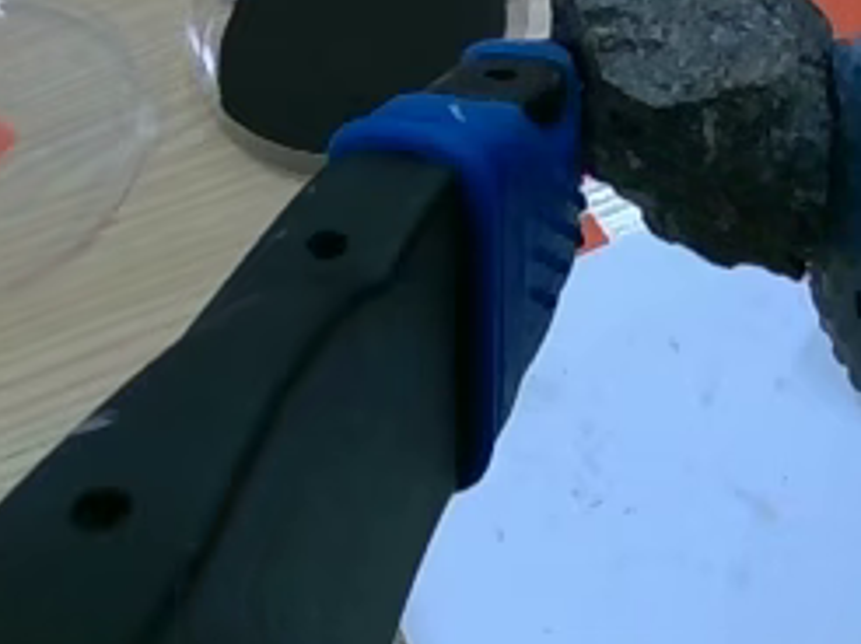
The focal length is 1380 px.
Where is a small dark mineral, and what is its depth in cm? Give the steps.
Position in the image: (701, 57)
Edge pixels: (586, 99), (831, 99)
Apparent size = 831 - 586 = 245 px
True size ≈ 2.4 cm
Depth = focal length · true size / apparent size = 1380 · 2.4 / 245 = 13.5 cm
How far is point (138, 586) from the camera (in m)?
0.071
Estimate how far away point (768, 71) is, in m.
0.135
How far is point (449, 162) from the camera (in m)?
0.112
